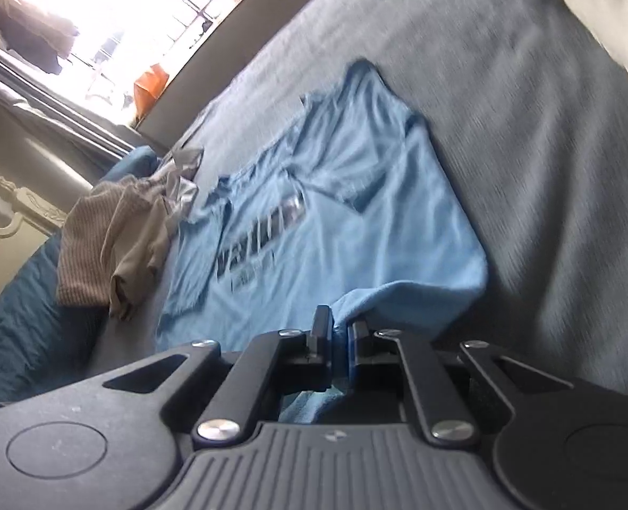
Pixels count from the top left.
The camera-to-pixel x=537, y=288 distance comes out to 0.21 metres.
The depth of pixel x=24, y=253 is 1.45 metres.
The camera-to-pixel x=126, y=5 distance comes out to 2.08 metres.
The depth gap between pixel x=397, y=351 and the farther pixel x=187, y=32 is 2.16 metres.
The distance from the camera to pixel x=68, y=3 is 1.95 metres.
